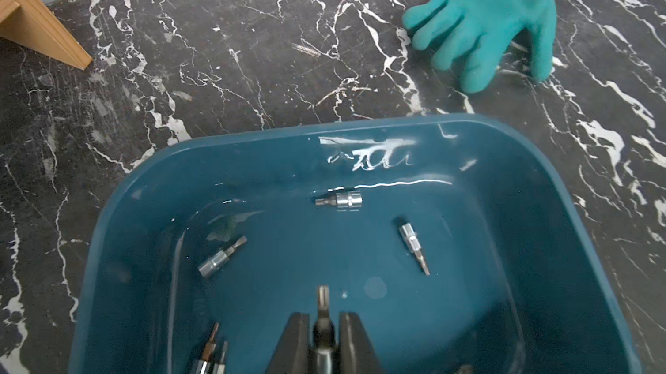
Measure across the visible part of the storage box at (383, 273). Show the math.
Actual size ~ 24.6 cm
Edges: (85, 273), (604, 273)
Size in pixels = 604 - 85 = 519 px
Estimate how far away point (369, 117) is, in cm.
25.0
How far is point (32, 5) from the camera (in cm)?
20.6
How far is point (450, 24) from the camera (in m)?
0.28
